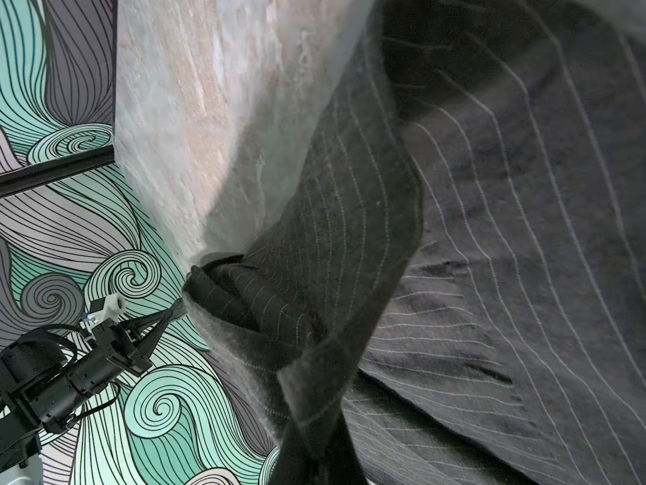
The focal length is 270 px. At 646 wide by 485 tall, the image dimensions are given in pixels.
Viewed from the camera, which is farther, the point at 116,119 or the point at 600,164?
the point at 116,119

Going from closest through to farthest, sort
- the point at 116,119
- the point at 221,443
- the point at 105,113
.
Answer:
the point at 116,119 → the point at 105,113 → the point at 221,443

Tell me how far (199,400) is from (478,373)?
73.3 cm

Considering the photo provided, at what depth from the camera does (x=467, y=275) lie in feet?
0.468

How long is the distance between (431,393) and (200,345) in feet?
2.167

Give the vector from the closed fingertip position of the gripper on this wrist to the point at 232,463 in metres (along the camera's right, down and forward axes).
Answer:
(-0.240, 0.505, 0.631)

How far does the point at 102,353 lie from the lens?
0.426 m

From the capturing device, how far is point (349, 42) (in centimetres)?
13.0

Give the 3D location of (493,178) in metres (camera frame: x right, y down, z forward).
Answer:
(0.068, -0.024, 0.111)

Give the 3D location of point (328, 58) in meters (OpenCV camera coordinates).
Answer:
(0.003, -0.090, 0.142)

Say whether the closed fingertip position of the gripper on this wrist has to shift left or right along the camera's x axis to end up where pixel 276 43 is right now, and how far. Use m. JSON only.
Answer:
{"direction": "left", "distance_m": 0.023}

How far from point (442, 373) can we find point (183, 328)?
26.73 inches

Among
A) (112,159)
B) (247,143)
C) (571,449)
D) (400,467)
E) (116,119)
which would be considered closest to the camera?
(571,449)

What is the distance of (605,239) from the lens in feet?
0.330

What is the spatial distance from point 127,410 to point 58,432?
0.676 feet

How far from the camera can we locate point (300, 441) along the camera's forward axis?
6.8 cm

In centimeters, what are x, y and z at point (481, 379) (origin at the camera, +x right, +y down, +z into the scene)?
(9.6, 7.8, 17.1)

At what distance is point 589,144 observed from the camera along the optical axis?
0.090 meters

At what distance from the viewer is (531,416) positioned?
0.160 m

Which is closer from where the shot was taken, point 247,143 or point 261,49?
point 261,49

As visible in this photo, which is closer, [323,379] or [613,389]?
[323,379]

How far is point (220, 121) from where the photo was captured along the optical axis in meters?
0.235

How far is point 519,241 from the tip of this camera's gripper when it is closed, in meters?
0.103

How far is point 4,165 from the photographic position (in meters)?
0.484

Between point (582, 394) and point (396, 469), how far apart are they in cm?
22.3

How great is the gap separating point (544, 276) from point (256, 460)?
0.906m

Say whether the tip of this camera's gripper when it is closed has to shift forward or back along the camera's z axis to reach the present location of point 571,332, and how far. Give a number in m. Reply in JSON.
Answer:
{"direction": "forward", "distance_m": 0.029}
